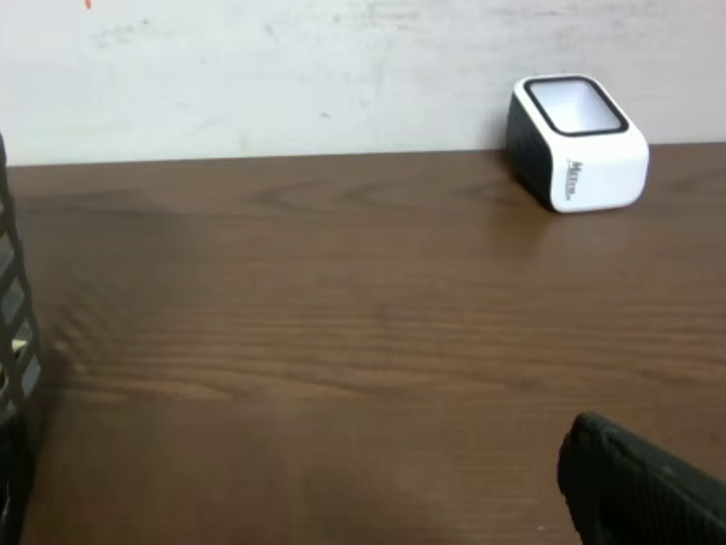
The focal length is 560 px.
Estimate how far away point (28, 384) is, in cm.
29.9
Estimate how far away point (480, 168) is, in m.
0.566
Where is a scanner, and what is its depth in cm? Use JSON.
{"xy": [577, 143], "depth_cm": 46.1}
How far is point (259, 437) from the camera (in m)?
0.297
